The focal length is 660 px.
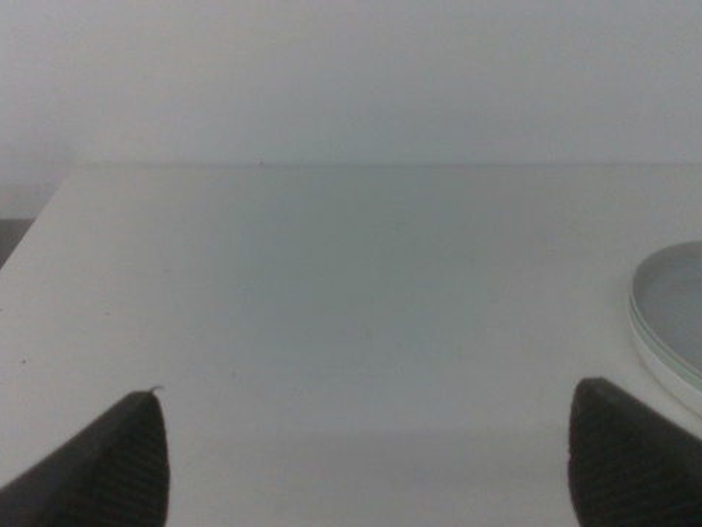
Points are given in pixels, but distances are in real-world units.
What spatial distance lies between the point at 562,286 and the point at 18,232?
18.43 inches

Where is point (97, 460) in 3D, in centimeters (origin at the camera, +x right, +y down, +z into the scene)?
(-3.5, 2.7, 9.0)

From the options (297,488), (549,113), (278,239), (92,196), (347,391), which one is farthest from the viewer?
(549,113)

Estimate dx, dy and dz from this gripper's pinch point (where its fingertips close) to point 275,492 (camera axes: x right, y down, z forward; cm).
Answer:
(-3.8, 7.4, 17.9)

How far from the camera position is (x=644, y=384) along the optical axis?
359mm

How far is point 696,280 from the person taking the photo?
0.451 metres

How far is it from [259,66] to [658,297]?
0.369m

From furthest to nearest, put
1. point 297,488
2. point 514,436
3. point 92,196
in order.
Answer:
point 92,196 → point 514,436 → point 297,488

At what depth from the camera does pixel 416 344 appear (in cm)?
39.3

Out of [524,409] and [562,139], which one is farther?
[562,139]

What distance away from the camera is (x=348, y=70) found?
582 mm

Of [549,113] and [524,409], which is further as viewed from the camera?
[549,113]

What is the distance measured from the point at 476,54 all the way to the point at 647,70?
15.8 cm

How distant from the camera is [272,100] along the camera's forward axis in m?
0.592

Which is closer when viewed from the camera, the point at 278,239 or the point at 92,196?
the point at 278,239

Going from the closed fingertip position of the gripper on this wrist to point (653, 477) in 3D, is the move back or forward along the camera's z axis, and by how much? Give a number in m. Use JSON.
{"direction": "back", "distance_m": 0.029}

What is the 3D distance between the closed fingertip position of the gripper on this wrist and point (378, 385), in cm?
24.5

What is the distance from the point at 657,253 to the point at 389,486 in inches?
10.40

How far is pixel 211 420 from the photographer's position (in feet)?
1.102

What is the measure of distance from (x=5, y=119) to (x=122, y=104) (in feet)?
0.342

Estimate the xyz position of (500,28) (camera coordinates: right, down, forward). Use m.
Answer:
(0.129, -0.202, 0.570)

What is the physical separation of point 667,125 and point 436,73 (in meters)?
0.229

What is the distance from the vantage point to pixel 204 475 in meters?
0.306

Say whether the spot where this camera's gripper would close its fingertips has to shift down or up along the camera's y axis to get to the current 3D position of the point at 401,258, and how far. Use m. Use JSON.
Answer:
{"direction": "up", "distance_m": 0.033}

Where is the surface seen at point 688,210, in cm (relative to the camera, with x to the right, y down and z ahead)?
(28.3, -4.5, 55.8)

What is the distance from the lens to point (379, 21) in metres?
0.562

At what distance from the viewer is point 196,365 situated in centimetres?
37.2
